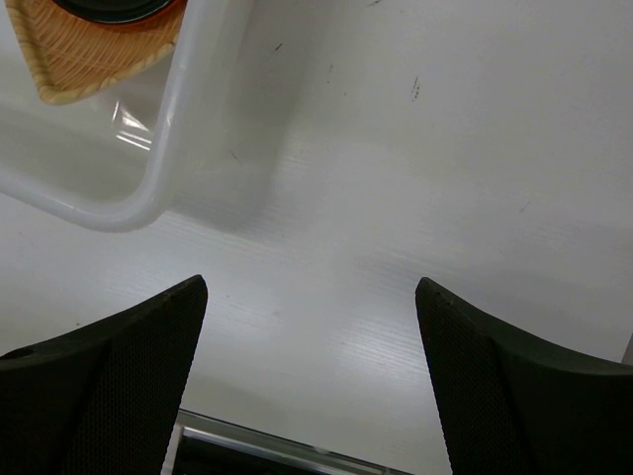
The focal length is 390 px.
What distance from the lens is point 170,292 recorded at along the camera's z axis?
125mm

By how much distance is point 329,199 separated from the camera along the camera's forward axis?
1.091 ft

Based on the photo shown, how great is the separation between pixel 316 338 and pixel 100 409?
28.0cm

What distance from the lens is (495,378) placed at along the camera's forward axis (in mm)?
80

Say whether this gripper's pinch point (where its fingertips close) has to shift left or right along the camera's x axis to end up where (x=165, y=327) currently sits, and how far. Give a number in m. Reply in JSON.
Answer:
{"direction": "left", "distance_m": 0.041}

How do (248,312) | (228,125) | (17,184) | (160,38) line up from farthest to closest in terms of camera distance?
1. (248,312)
2. (228,125)
3. (160,38)
4. (17,184)

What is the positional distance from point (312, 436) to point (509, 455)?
33.1 cm

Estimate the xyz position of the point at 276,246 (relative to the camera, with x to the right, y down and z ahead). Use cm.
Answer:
(-4.3, 1.1, 34.2)

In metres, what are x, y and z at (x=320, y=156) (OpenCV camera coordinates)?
(-0.004, -0.066, 0.328)

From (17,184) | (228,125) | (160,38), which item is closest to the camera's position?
(17,184)

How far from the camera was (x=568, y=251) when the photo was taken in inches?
12.64

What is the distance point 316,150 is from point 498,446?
27.7cm

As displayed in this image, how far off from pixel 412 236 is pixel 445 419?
22.7 centimetres

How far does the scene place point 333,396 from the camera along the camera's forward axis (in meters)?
0.359

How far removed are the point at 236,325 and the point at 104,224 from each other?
0.171 metres

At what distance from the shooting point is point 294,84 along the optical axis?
322 millimetres

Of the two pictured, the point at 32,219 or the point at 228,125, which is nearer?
the point at 228,125

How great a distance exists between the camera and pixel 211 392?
1.209ft

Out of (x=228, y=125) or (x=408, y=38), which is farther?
(x=228, y=125)

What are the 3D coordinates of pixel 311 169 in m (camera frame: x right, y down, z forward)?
(-0.012, -0.055, 0.330)

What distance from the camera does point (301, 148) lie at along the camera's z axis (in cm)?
32.9

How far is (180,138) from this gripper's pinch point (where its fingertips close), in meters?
0.118

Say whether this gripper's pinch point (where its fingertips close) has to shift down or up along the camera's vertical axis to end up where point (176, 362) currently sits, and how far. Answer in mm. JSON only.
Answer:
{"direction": "down", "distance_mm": 21}

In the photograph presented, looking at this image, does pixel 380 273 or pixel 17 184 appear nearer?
pixel 17 184

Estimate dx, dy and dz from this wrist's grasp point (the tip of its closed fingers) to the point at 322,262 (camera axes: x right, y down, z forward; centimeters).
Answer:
(0.4, 0.5, 19.2)

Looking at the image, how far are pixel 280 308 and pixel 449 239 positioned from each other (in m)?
0.160

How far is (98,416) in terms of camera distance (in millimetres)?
80
